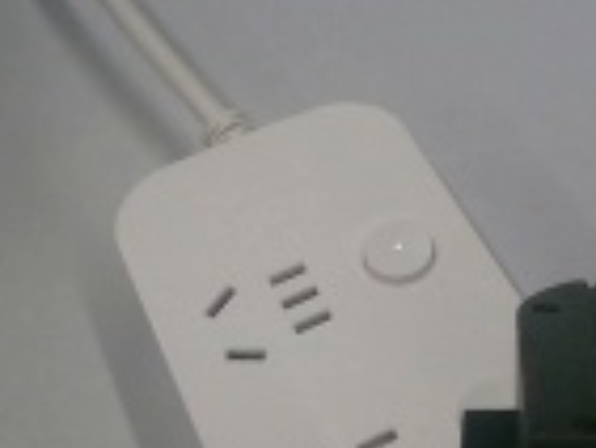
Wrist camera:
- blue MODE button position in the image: Not visible
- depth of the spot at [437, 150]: 24.6 cm
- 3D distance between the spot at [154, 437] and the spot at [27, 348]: 4.0 cm
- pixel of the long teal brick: No long teal brick in this image
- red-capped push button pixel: Not in frame
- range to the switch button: 18.9 cm
